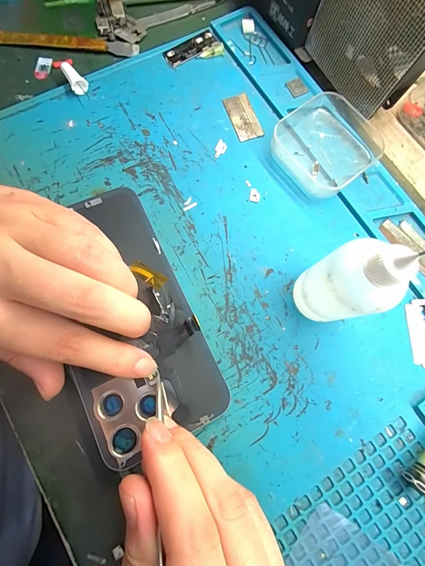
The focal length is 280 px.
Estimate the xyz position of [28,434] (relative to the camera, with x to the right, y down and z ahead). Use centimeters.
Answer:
(-10.2, 8.4, 16.3)

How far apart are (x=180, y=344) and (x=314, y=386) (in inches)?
3.31

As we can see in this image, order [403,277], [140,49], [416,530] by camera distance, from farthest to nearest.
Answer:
[140,49]
[416,530]
[403,277]

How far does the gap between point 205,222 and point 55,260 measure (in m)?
0.097

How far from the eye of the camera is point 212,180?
0.644 ft

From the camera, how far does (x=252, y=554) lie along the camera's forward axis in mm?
109

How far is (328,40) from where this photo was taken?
0.193 m

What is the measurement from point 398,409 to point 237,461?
10.1 centimetres

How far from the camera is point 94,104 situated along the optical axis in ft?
0.667

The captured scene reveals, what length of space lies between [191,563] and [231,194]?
0.604 feet

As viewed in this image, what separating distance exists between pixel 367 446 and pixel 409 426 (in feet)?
0.095

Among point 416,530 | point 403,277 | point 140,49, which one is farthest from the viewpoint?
point 140,49

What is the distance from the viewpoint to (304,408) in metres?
0.169

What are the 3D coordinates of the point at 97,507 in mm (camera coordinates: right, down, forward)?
(-60, 118, 156)

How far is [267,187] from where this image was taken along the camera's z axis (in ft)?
0.644

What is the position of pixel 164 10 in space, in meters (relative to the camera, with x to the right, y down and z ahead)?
(-0.039, -0.224, 0.224)

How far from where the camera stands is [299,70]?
0.700 feet

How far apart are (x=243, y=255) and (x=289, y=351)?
2.63 inches

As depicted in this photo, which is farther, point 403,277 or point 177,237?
point 177,237

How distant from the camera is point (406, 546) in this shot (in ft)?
0.515

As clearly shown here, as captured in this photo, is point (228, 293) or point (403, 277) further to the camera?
point (228, 293)

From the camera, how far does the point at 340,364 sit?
0.575 ft
